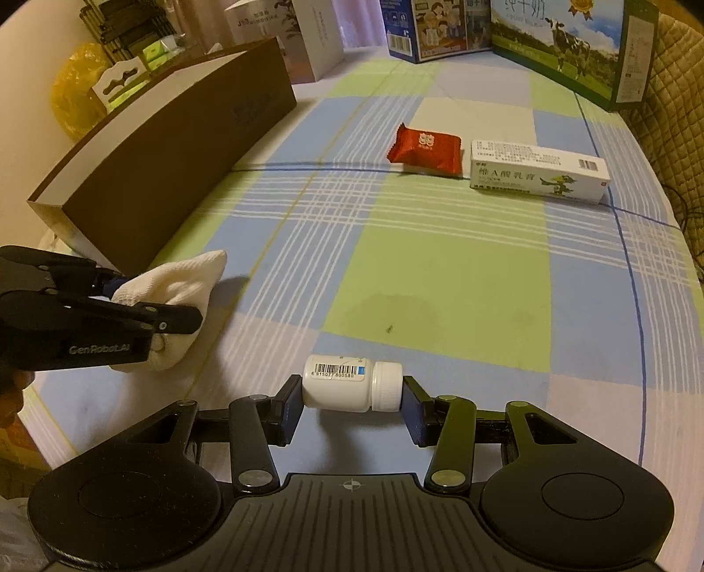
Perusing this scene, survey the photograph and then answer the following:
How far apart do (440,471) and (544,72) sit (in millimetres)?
583

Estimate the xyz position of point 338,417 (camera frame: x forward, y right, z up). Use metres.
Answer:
(0.178, -0.006, -0.063)

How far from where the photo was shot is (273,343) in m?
0.215

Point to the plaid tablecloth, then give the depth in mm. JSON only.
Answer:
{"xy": [440, 273], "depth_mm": 219}

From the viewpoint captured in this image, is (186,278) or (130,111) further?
(130,111)

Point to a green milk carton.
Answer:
(572,44)

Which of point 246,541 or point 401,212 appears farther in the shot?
point 401,212

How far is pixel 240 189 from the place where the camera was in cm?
32.2

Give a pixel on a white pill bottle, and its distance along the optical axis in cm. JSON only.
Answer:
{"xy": [352, 387], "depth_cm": 12.7}

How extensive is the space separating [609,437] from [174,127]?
0.427 m

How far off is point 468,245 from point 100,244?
12.19 inches

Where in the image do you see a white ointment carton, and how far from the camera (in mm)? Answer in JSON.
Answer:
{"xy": [539, 172], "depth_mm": 214}

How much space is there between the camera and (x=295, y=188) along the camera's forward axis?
0.301 meters

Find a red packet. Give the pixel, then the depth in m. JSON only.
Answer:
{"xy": [424, 147], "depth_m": 0.262}

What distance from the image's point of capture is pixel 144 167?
0.802ft

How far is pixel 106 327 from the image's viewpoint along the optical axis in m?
0.116

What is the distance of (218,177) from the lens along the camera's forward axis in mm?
337

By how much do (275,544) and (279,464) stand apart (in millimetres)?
143

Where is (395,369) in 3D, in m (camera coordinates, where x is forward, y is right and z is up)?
(0.132, 0.019, -0.026)

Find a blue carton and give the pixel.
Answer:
(435, 26)

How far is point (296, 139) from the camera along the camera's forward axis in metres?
0.353

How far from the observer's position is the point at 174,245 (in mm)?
297

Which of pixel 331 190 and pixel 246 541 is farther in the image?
pixel 331 190
